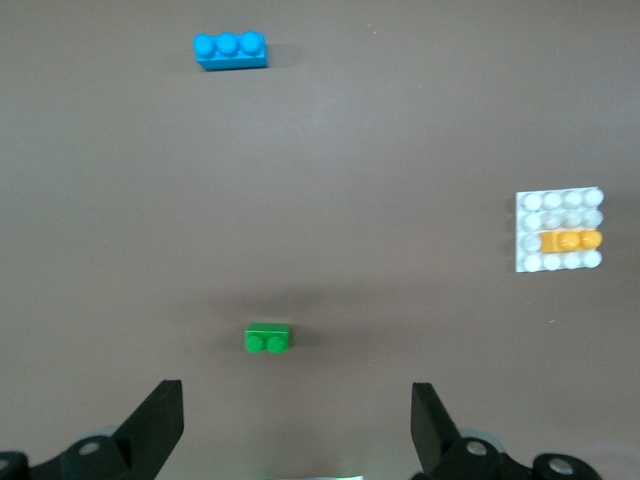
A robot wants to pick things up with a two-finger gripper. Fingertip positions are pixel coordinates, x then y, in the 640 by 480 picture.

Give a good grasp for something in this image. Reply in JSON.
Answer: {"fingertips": [[268, 357], [269, 314]]}

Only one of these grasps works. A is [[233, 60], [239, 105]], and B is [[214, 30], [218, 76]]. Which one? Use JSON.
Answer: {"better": "B", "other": "finger_hits_object"}

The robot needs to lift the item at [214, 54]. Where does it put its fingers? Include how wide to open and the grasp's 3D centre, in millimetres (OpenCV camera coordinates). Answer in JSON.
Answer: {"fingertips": [[230, 75], [231, 30]], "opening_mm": 60, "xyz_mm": [-129, -269, 540]}

